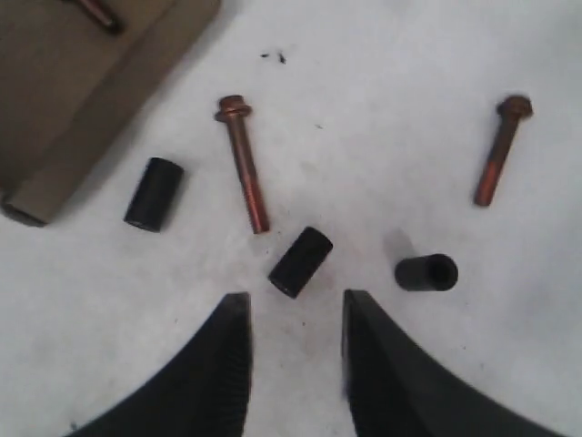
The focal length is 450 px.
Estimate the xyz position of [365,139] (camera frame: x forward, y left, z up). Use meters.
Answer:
(0.219, -0.036, 0.029)

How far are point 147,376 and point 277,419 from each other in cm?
5.8

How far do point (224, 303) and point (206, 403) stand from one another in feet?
0.127

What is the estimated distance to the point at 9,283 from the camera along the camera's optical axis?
0.187m

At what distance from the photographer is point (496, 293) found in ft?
0.704

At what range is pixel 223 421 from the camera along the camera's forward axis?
0.262 feet

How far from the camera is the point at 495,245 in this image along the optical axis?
219mm

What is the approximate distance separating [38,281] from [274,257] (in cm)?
9.9

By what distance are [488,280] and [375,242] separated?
5.8 cm

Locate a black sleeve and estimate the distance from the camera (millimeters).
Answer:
(300, 260), 191 millimeters

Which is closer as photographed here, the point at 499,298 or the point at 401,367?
the point at 401,367

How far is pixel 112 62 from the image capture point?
20.3 cm

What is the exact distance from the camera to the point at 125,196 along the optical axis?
199 millimetres

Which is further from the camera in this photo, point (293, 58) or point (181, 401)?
point (293, 58)

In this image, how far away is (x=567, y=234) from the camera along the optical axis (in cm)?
22.5

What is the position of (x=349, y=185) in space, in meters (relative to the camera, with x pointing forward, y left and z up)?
(0.214, -0.028, 0.007)

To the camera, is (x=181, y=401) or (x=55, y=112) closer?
(x=181, y=401)

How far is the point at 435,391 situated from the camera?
7.1 centimetres
